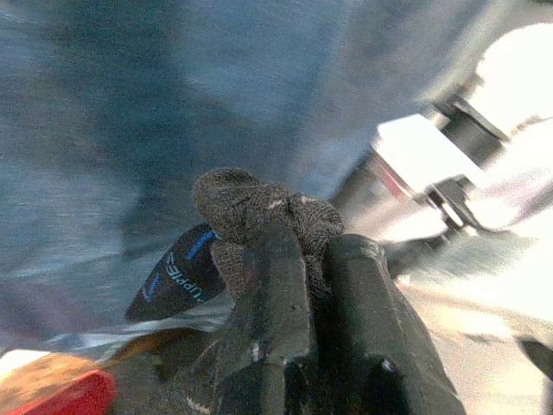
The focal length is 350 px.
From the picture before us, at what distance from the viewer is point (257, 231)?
0.095 m

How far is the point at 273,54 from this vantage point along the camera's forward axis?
0.221m

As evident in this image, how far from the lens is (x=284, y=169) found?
1.110 ft

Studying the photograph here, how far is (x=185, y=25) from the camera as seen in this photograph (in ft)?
0.572

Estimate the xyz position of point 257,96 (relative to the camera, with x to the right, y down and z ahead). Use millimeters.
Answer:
(-18, -77, 246)

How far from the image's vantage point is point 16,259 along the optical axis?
0.268 m

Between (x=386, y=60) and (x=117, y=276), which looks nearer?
(x=386, y=60)

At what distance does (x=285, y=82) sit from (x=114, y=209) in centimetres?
16.1

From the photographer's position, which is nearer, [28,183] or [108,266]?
[28,183]

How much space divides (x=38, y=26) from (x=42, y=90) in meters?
0.036

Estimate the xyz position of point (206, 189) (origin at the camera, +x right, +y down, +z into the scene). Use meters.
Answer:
(-0.026, -0.006, 0.121)

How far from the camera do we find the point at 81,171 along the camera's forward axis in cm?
22.6

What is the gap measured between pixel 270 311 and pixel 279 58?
201 millimetres

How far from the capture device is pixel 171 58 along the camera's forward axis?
0.189 metres

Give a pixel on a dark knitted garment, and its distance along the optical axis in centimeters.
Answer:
[258, 207], 10.6 centimeters

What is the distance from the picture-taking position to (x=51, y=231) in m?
0.258

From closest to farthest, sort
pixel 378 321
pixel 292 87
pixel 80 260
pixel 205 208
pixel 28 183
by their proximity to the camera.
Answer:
pixel 378 321
pixel 205 208
pixel 28 183
pixel 292 87
pixel 80 260
